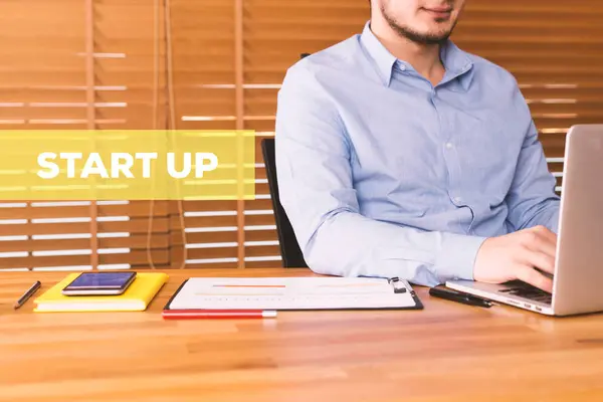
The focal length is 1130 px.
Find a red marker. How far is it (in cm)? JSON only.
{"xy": [218, 314], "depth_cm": 132.7}
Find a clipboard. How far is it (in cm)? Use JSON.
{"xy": [292, 293], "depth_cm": 143.2}
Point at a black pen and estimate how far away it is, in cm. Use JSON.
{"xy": [460, 297], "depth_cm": 140.5}
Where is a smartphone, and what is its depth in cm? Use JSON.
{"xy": [99, 283], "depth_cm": 141.8}
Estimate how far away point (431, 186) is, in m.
1.882
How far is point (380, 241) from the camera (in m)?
1.613
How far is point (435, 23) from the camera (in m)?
1.945
